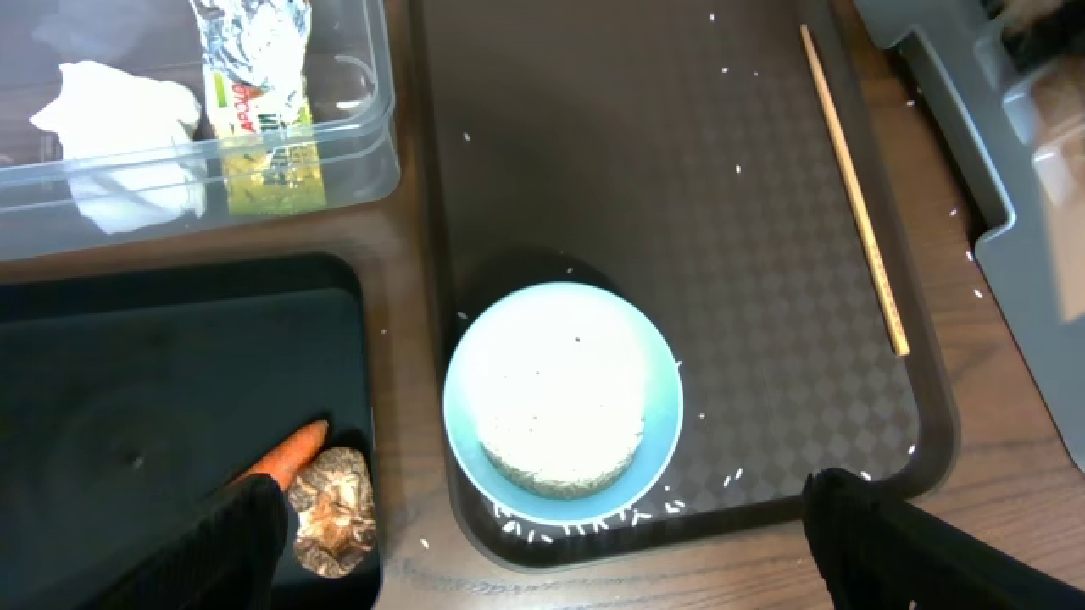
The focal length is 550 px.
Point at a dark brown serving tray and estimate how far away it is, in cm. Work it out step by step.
Position in the image: (634, 170)
Edges: (434, 289), (903, 244)
Apparent span = sqrt((903 - 434)^2 + (289 - 244)^2) = 471 px
True span ≈ 30.6 cm
Depth = focal length * true span / apparent span = 550 * 30.6 / 471 = 35.7 cm
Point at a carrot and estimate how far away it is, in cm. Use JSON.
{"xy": [289, 458], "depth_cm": 28.1}
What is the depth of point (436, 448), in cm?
30.9
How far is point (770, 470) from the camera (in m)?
0.319
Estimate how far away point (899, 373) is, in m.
0.340
